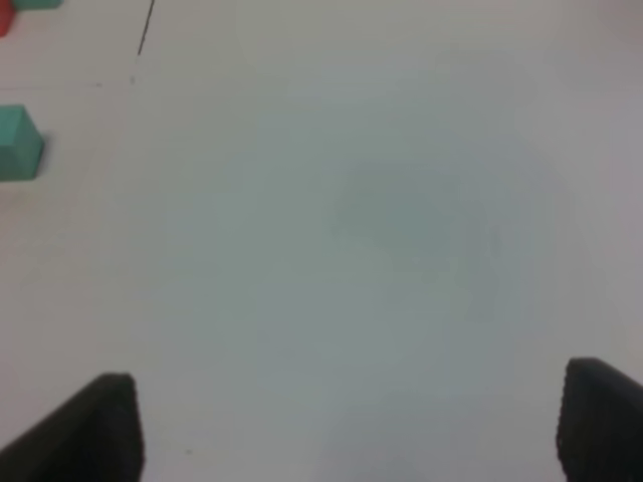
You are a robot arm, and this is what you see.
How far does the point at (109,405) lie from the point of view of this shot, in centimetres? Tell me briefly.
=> I'd say 10.3 centimeters.
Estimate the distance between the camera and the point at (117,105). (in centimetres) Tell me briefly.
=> Approximately 50.8 centimeters.
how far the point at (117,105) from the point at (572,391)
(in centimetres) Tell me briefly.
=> Approximately 47.1 centimeters.
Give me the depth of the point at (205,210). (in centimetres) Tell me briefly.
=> 44.1 centimeters.
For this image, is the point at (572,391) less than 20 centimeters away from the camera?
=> yes
